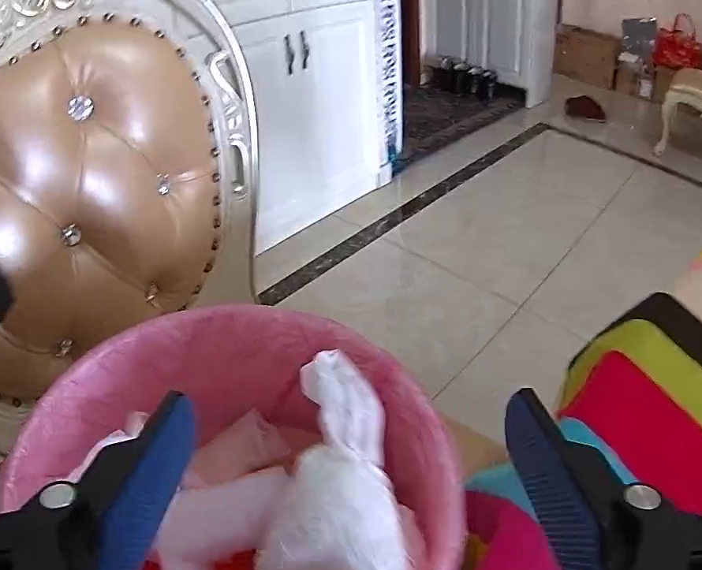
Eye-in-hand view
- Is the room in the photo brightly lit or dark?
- The room is brightly lit.
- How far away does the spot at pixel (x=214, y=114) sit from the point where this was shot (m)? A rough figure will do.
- The camera is 0.5 m from the spot at pixel (x=214, y=114).
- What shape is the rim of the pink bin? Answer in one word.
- Round
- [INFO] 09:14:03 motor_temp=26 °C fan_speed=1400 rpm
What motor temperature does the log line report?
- 26 °C
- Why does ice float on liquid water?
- Ice floats because it is less dense than liquid water.
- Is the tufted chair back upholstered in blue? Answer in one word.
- No
